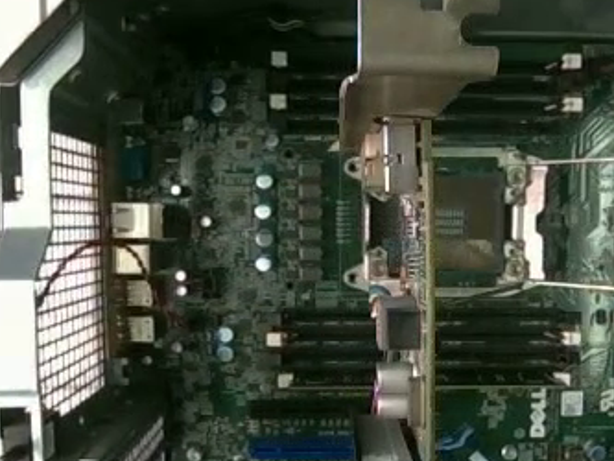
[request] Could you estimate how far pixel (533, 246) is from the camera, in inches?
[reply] 14.0 inches
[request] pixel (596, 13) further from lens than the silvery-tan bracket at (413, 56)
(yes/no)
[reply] yes
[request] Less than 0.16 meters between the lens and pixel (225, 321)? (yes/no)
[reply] no
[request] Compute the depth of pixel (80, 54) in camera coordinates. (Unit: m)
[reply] 0.240 meters
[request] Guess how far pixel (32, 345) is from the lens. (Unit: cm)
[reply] 22.6 centimeters
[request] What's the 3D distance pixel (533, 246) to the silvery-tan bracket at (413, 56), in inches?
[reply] 9.9 inches
